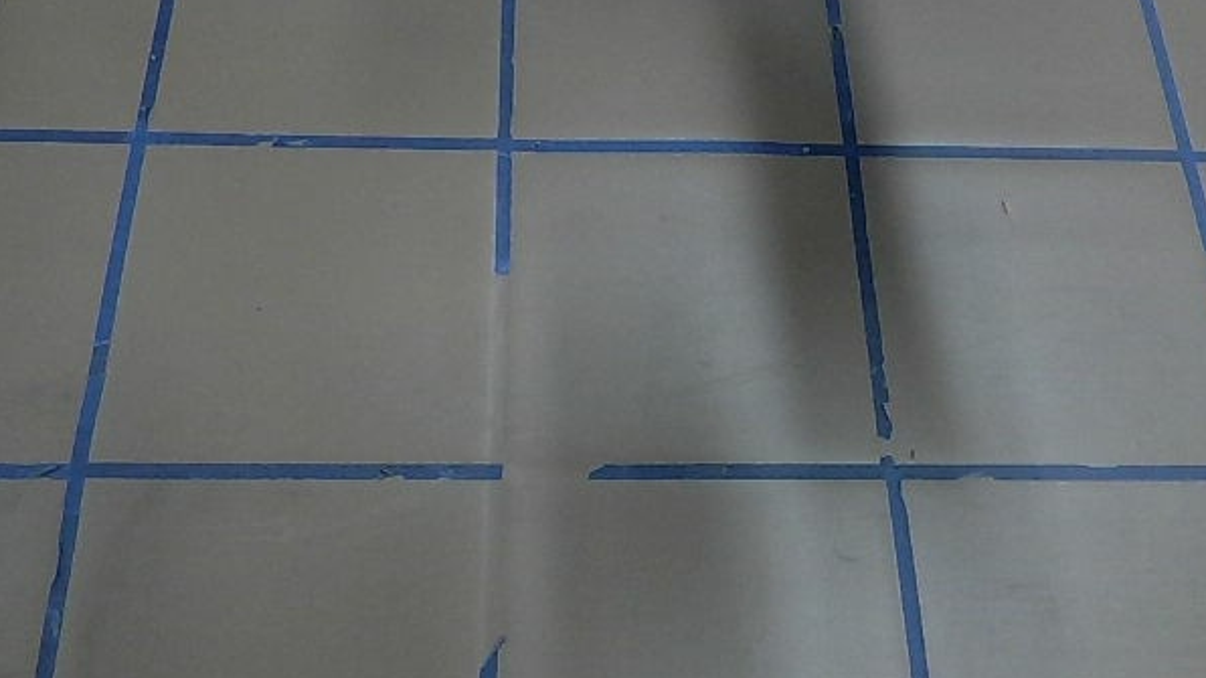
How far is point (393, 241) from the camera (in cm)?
93.1
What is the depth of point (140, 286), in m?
0.904
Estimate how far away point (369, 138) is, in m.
0.963
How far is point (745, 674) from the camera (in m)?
0.800
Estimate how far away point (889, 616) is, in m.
0.820
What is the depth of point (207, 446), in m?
0.853
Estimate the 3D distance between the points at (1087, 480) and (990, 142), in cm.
25.2
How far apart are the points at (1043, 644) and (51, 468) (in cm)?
59.2
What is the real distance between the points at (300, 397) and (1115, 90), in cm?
61.6
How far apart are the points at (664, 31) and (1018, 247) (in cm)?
29.5
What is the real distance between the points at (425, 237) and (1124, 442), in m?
0.463
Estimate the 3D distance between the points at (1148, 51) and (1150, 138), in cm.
8.4
